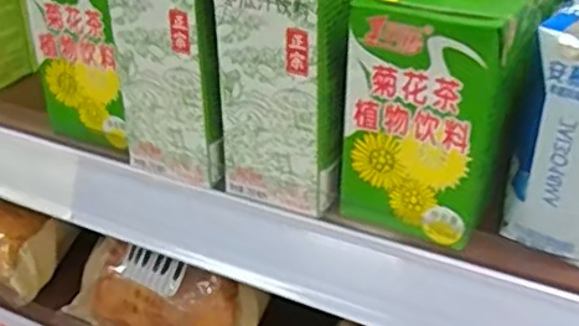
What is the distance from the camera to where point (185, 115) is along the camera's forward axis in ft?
1.22

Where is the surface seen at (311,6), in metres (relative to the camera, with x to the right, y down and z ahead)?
(0.010, -0.065, 0.309)

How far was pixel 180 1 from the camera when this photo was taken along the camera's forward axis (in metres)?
0.34

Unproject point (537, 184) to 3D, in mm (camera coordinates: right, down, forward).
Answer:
(108, 9, 316)

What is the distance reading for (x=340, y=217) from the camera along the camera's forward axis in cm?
36.2

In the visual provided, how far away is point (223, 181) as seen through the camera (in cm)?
38.1

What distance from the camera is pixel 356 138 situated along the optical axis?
1.105ft

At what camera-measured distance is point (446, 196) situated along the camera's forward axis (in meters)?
0.33

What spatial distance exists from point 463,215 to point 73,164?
0.22 meters

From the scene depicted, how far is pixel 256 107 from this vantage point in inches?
13.73

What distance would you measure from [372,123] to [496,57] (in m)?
0.06

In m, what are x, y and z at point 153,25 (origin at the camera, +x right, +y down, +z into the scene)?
(-0.065, -0.066, 0.355)

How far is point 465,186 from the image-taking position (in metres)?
0.32

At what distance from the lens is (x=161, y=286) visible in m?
0.49
